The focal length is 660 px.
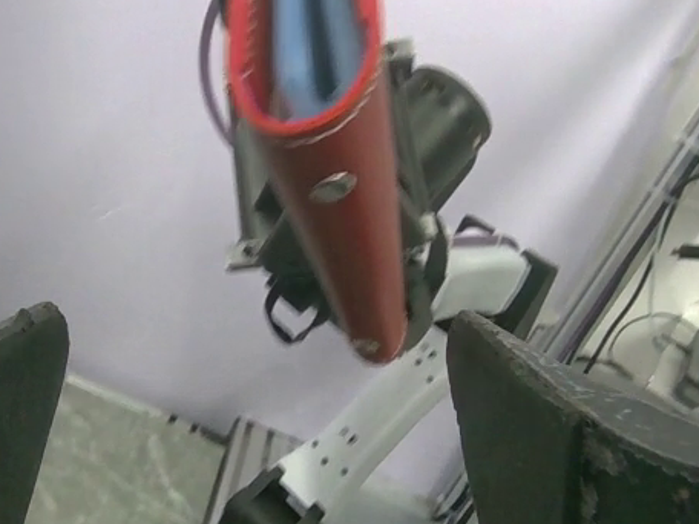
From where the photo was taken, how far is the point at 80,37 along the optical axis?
70.1 centimetres

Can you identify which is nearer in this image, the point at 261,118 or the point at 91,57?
the point at 261,118

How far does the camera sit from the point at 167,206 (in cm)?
76.5

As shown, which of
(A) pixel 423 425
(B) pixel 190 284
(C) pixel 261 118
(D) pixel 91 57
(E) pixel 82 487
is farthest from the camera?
(A) pixel 423 425

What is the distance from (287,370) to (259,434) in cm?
9.5

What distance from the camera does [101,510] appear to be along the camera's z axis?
2.068 ft

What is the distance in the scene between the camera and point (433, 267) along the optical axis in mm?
401

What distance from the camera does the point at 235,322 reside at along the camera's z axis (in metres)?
0.814

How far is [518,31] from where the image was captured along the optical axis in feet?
2.427

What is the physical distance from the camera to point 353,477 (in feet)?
1.810

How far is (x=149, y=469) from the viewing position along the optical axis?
0.711 metres

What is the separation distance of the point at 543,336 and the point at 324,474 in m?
0.369

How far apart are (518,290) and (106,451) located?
1.517ft

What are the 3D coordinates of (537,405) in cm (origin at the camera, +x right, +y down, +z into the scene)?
(2.7, 2.1, 10.0)

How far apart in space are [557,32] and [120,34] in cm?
48.1

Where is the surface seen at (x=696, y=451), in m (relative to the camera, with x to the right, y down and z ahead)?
(0.038, 0.021, 0.078)

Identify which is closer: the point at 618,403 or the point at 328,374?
the point at 618,403

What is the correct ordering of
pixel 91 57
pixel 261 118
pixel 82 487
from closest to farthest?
pixel 261 118 < pixel 82 487 < pixel 91 57

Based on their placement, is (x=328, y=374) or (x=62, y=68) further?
(x=328, y=374)

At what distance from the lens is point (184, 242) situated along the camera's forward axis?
78.0 cm

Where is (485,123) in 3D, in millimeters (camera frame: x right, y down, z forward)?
(71, -74, 357)

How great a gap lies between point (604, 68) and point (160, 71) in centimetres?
49.5

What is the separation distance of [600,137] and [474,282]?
36.8 cm
